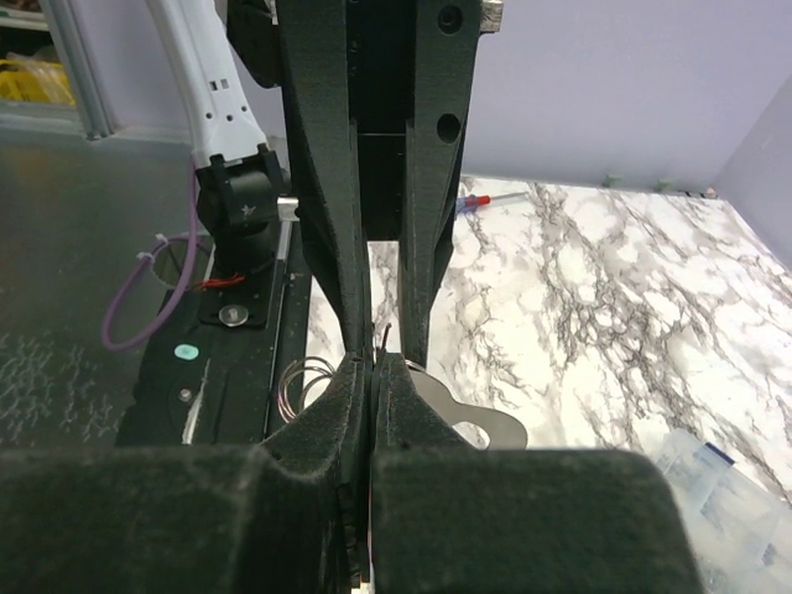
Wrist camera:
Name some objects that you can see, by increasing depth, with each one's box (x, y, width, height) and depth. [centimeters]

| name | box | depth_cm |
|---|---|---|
| clear plastic box | [653, 429, 139, 165] | 42.0 |
| coiled wire | [277, 356, 58, 67] | 49.4 |

